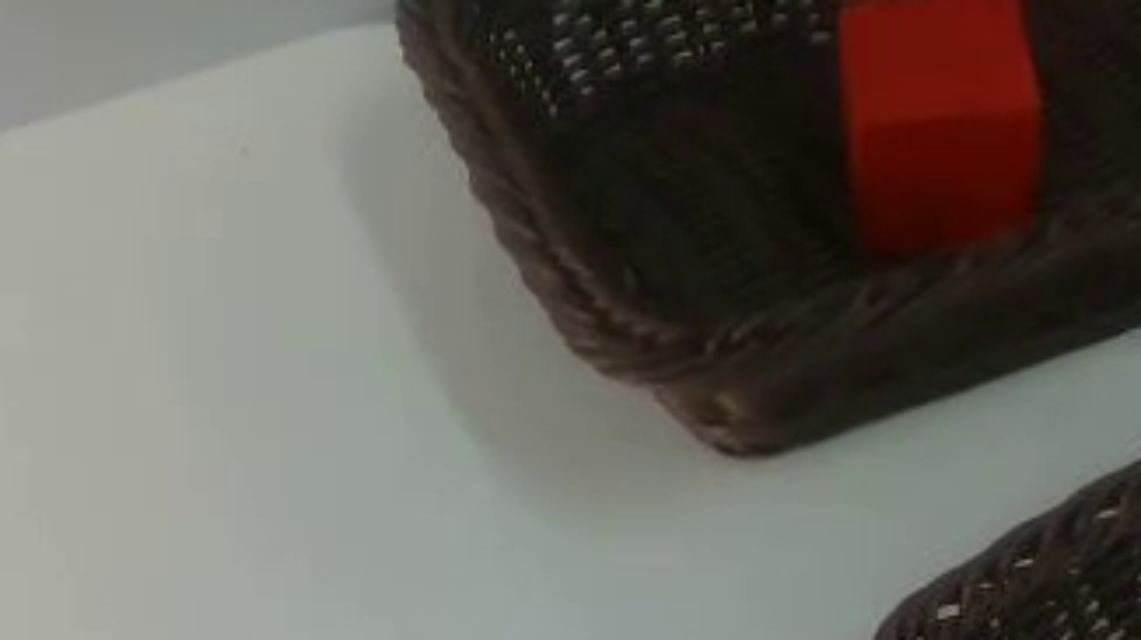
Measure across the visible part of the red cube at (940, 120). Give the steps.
Real size ≈ 5.1 cm
Opposite edges: (846, 132), (1040, 108)
Size in the image = √((1040 - 846)² + (132 - 108)²) = 195 px
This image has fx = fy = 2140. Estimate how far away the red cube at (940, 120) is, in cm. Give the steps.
Depth = focal length · real size / size in the image = 2140 · 5.1 / 195 = 56.0 cm
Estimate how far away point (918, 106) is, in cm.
55.9
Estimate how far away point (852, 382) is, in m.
0.553
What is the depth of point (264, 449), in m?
0.586
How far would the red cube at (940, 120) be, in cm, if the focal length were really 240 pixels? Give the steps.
Depth = focal length · real size / size in the image = 240 · 5.1 / 195 = 6.3 cm
